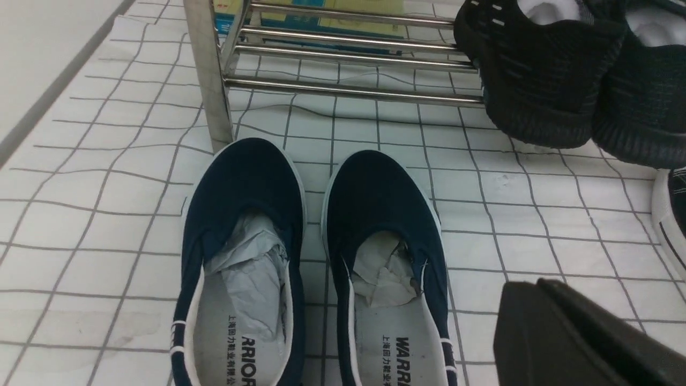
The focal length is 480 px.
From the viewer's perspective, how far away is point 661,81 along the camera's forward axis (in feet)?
1.18

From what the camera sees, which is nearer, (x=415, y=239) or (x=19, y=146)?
(x=415, y=239)

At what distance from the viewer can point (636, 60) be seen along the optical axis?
364mm

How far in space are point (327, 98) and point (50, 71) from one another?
312 millimetres

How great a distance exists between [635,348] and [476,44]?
410mm

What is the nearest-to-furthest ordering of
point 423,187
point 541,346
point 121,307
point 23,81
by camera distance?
point 541,346, point 121,307, point 423,187, point 23,81

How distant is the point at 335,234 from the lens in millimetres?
346

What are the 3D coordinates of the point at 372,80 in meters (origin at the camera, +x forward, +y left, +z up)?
(0.590, -0.033, 0.144)

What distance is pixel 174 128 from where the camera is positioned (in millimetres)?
491

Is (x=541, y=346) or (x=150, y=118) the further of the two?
(x=150, y=118)

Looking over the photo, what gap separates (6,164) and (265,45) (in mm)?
264

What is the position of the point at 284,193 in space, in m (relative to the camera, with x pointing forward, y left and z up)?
(0.346, 0.043, 0.004)

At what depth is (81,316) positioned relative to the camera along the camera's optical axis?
0.33 metres

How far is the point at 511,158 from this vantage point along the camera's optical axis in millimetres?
500

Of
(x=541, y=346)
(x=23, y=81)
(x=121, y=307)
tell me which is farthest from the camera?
(x=23, y=81)

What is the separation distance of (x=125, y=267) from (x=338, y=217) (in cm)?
16.5

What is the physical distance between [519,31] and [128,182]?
0.35 m

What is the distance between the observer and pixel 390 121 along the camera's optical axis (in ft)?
1.74

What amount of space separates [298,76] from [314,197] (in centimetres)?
20.9

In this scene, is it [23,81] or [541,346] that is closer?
[541,346]

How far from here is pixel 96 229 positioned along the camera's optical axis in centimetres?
39.0

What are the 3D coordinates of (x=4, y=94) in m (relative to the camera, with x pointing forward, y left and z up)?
(0.509, 0.359, 0.110)

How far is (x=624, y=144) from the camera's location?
388 mm
